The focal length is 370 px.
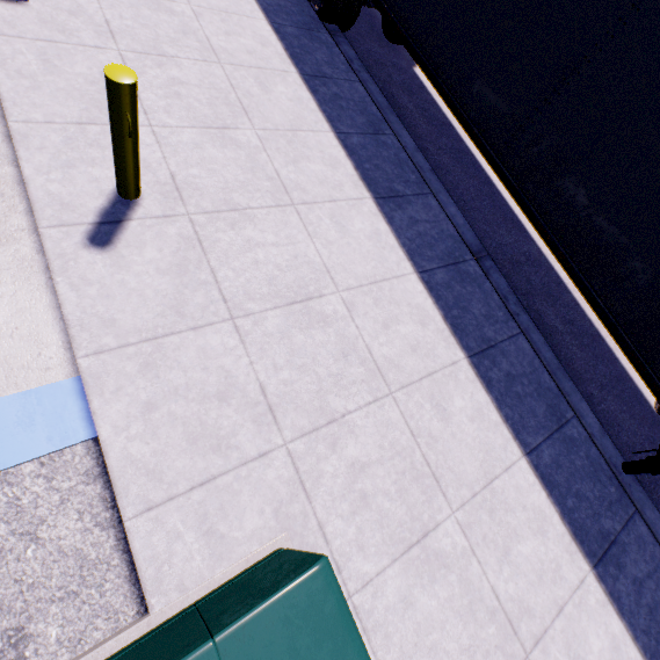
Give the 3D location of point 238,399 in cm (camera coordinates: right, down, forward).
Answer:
(-79, 60, 323)

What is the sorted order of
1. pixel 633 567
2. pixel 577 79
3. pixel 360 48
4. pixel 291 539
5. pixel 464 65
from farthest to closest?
1. pixel 360 48
2. pixel 464 65
3. pixel 633 567
4. pixel 577 79
5. pixel 291 539

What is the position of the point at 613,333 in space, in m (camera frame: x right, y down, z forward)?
(3.26, 0.04, 4.23)

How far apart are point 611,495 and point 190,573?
4.76m

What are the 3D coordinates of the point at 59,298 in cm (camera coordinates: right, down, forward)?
(-218, -25, 302)

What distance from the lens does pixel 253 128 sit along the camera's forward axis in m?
4.79

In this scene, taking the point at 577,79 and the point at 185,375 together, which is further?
the point at 577,79

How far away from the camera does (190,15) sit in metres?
5.30

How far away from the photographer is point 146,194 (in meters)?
3.74

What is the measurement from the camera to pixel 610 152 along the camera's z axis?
3.82 metres

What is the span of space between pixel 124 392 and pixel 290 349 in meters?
1.44

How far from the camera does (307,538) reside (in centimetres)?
297

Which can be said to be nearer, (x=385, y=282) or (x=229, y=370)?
(x=229, y=370)

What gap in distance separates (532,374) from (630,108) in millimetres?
3066

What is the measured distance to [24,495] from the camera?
2546 millimetres

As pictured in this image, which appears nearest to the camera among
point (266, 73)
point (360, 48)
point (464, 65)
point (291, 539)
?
point (291, 539)

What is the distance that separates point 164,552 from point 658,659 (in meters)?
4.93

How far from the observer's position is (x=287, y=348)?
3619 millimetres

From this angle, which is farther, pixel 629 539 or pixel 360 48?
pixel 360 48

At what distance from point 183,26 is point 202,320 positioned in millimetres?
4582

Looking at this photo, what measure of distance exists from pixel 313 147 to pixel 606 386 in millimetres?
5765

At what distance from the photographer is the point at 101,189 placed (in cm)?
357

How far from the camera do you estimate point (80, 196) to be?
11.3ft
